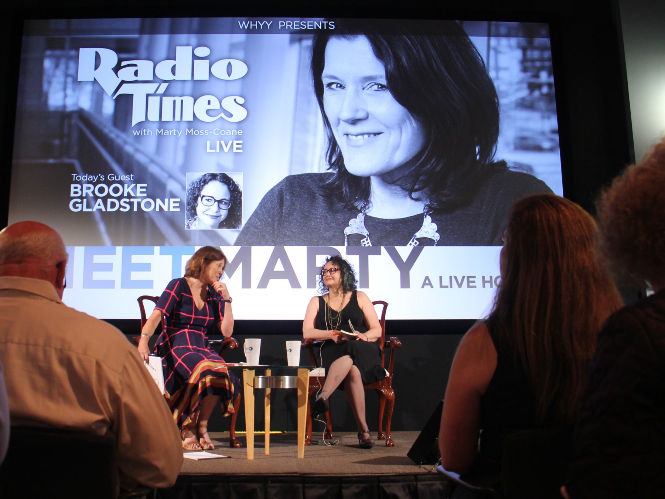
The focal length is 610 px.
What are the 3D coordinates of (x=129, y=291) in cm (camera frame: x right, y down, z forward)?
(-159, 33, 467)

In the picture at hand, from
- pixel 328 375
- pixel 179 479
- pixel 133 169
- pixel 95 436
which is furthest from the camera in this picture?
pixel 133 169

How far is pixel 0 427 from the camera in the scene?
643 millimetres

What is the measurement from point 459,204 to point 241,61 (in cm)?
215

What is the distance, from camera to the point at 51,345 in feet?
4.31

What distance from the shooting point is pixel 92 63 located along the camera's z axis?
16.1ft

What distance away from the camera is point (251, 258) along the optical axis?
4753 mm

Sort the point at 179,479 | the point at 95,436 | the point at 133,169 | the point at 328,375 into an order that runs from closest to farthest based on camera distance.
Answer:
the point at 95,436
the point at 179,479
the point at 328,375
the point at 133,169

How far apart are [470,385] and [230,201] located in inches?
148

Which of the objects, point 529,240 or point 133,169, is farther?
point 133,169

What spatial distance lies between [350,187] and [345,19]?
4.72ft

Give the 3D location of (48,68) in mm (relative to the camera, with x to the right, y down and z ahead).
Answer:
(-2364, -1506, 4913)

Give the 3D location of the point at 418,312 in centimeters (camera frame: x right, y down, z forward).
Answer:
(67, 49, 481)

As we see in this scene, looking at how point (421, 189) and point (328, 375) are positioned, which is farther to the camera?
point (421, 189)

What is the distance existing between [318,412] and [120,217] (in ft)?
7.32

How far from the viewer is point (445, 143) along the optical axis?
16.4 ft

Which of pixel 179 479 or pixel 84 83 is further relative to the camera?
pixel 84 83

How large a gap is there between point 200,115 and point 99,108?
84cm

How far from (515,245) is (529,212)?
8 centimetres

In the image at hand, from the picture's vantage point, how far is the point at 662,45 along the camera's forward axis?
17.6 feet

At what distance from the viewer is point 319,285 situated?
15.6 ft

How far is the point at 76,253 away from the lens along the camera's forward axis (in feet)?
15.4

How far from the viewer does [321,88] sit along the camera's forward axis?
16.4 feet
